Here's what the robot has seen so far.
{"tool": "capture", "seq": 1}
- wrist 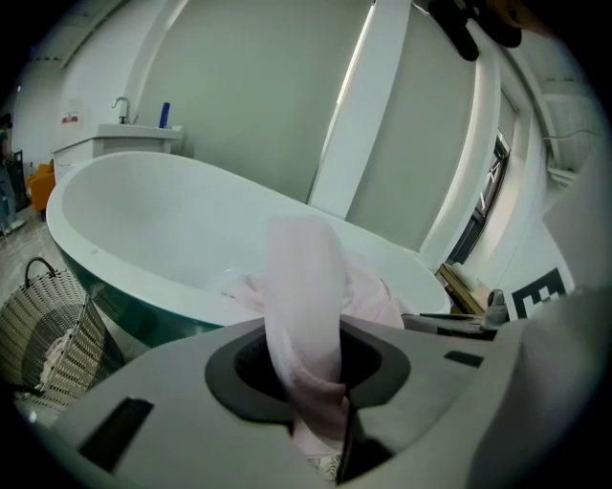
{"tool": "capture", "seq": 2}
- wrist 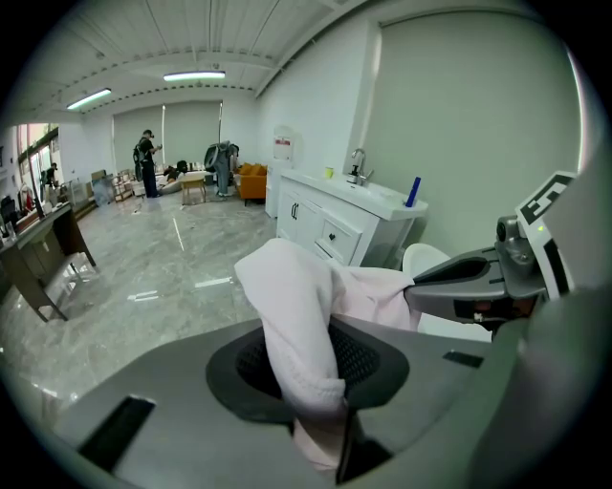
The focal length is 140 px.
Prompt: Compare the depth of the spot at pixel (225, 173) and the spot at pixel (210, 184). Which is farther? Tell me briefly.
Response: The spot at pixel (210, 184) is deeper.

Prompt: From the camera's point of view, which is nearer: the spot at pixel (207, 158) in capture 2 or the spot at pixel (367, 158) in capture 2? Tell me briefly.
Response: The spot at pixel (367, 158) in capture 2 is nearer the lens.

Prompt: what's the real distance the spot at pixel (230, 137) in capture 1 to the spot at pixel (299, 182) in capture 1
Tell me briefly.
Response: ~0.52 meters

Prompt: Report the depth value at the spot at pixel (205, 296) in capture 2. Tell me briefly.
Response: Roughly 0.90 meters.

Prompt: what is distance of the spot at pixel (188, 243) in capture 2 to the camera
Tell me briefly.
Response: The depth is 1.38 meters.

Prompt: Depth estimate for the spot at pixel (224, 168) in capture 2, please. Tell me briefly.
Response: That's 2.55 meters.

